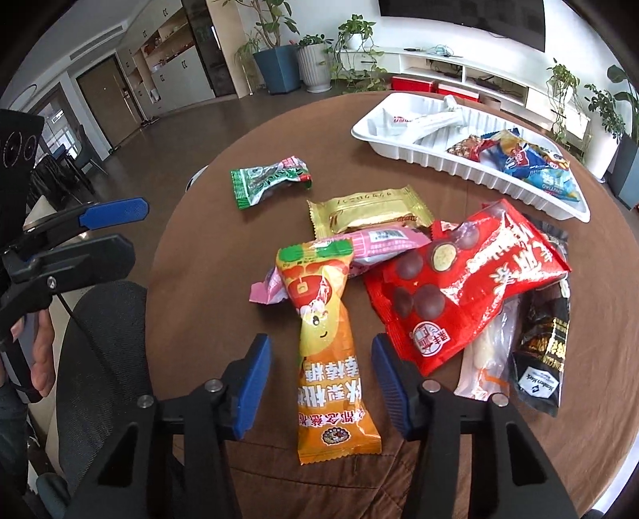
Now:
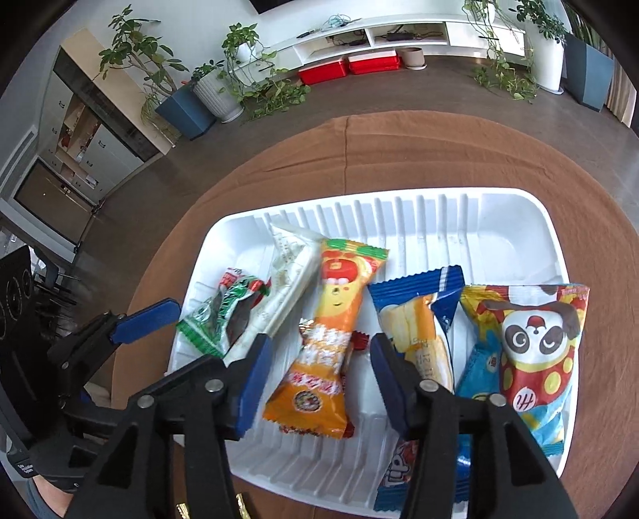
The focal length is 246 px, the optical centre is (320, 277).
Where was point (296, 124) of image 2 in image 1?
hidden
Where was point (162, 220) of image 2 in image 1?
[223, 145]
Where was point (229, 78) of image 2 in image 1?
[333, 56]
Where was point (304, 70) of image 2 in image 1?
[398, 78]
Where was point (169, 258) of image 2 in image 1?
[326, 107]
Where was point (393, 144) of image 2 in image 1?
hidden
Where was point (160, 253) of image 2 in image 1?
[313, 105]
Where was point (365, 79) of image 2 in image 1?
hidden
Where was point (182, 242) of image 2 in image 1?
[342, 104]
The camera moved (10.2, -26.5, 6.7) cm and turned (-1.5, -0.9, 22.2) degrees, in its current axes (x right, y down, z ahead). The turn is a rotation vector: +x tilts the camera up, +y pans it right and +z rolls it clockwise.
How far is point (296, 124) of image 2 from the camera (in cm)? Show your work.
Same point in image 1: hidden, so can't triangulate
Depth ≈ 120.7 cm
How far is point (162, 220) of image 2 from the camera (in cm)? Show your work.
Same point in image 1: (223, 145)
Lens distortion: too large to triangulate
Depth ≈ 141.6 cm
